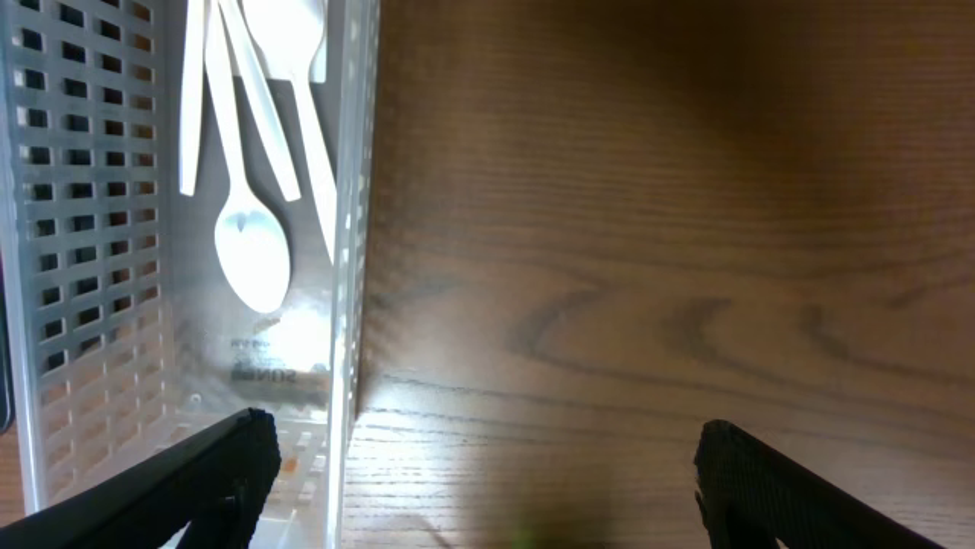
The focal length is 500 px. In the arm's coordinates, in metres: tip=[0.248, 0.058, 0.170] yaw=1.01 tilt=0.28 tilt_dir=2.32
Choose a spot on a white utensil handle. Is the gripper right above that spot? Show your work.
White utensil handle: pixel (252, 73)
Going straight down, the gripper lands at: (459, 282)
Offset right in the image ≈ -0.103 m
Offset up in the image ≈ 0.107 m
Image right, in the arm's axes = (cos(yaw), sin(yaw)) = (cos(1.01), sin(1.01)) = (0.532, 0.847)
Image up, in the arm's axes = (-sin(yaw), cos(yaw)) = (-0.847, 0.532)
Move = offset right × image right + offset up × image up = -0.103 × (0.532, 0.847) + 0.107 × (-0.847, 0.532) = (-0.145, -0.030) m
New position = tip + move = (0.248, 0.058) + (-0.145, -0.030) = (0.103, 0.028) m
Length of the move = √((-0.145)² + (-0.030)²) = 0.148 m
Lined up (within 0.02 m)? 0.148 ≥ 0.02, so no
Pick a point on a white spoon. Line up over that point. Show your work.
White spoon: pixel (249, 234)
Going straight down, the gripper lands at: (459, 282)
Offset right in the image ≈ -0.110 m
Offset up in the image ≈ 0.028 m
Image right, in the arm's axes = (cos(yaw), sin(yaw)) = (cos(1.01), sin(1.01)) = (0.532, 0.847)
Image up, in the arm's axes = (-sin(yaw), cos(yaw)) = (-0.847, 0.532)
Move = offset right × image right + offset up × image up = -0.110 × (0.532, 0.847) + 0.028 × (-0.847, 0.532) = (-0.082, -0.078) m
New position = tip + move = (0.248, 0.058) + (-0.082, -0.078) = (0.166, -0.020) m
Length of the move = √((-0.082)² + (-0.078)²) = 0.113 m
Lined up already (within 0.02 m)? 0.113 ≥ 0.02, so no
